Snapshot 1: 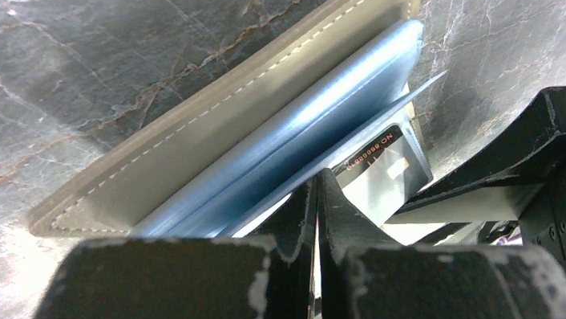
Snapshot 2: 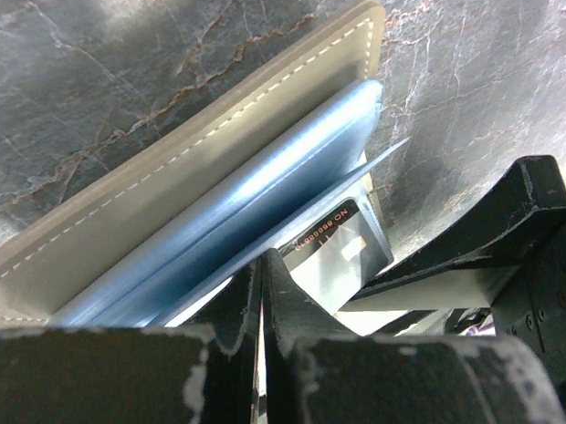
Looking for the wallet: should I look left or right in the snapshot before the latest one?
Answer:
Left.
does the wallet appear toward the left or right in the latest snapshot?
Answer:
Left.
